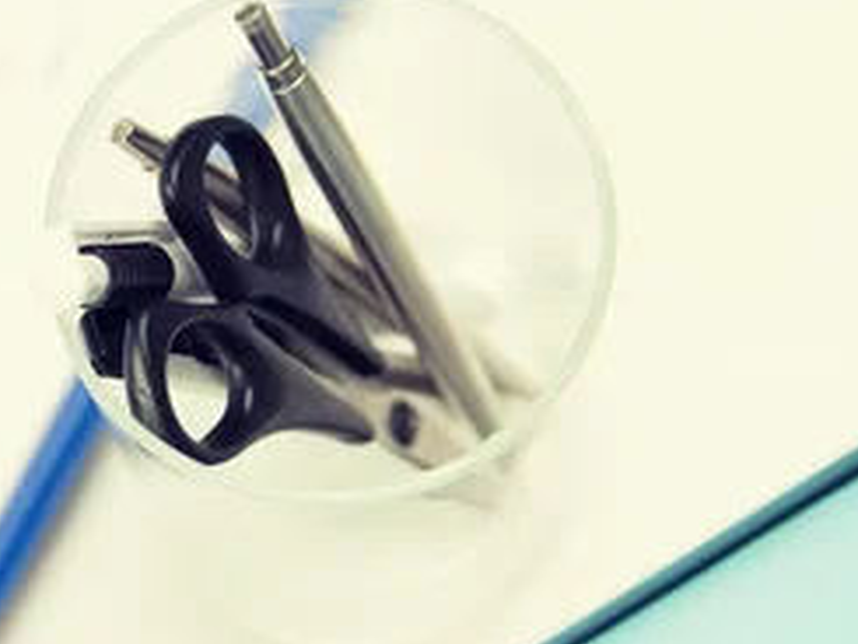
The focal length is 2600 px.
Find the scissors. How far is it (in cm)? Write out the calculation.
Location: (264, 323)
Opposite edges: (159, 169), (421, 467)
Apparent size = √((421 − 159)² + (467 − 169)²) = 397 px
Actual size ≈ 6.4 cm
Depth = focal length × actual size / apparent size = 2600 × 6.4 / 397 = 41.9 cm
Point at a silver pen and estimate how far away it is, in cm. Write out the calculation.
Location: (369, 218)
Opposite edges: (246, 5), (492, 432)
Apparent size = √((492 − 246)² + (432 − 5)²) = 493 px
Actual size ≈ 8.1 cm
Depth = focal length × actual size / apparent size = 2600 × 8.1 / 493 = 42.7 cm
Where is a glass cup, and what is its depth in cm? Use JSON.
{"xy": [467, 246], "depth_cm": 46.8}
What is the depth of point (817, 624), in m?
0.35
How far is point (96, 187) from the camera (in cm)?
45.6
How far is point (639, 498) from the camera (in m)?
0.46
